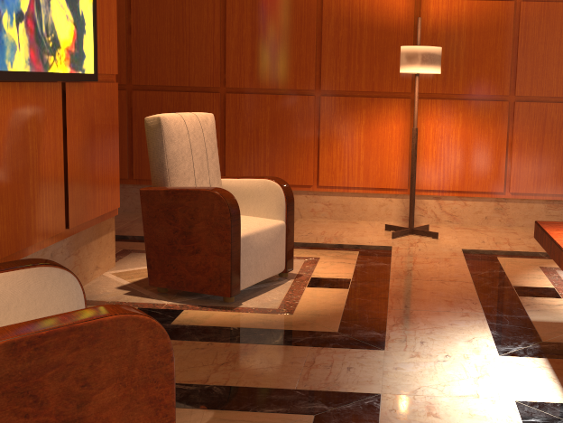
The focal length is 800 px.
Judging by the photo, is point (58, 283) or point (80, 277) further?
point (80, 277)

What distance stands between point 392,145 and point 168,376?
4.82 meters

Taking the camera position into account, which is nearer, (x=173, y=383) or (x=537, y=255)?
(x=173, y=383)

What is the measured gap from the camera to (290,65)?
664cm

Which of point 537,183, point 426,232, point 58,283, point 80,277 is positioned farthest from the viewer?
point 537,183

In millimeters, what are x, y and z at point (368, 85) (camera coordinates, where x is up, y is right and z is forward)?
(1040, 720, 6563)

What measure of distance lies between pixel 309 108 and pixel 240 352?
353 cm

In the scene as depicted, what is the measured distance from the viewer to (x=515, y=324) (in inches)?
153

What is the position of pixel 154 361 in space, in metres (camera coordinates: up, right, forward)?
(-0.37, -0.31, 2.02)

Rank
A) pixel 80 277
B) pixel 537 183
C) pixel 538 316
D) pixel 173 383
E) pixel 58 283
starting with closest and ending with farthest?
pixel 173 383, pixel 58 283, pixel 538 316, pixel 80 277, pixel 537 183

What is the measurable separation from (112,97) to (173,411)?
305cm

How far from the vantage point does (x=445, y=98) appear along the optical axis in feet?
21.3

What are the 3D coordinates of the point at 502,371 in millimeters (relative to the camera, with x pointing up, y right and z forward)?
(-661, 909, 3240)

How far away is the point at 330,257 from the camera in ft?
17.6

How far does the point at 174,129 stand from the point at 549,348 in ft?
7.43

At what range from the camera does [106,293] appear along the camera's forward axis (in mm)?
4427

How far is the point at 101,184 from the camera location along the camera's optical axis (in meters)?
4.67

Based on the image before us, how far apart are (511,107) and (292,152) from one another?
185 centimetres

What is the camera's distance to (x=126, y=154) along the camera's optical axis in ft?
22.9

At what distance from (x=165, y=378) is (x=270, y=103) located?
15.9 ft

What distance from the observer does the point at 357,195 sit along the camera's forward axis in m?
6.78

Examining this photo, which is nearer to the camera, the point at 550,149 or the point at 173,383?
the point at 173,383

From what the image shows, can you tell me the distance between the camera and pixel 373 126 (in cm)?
661
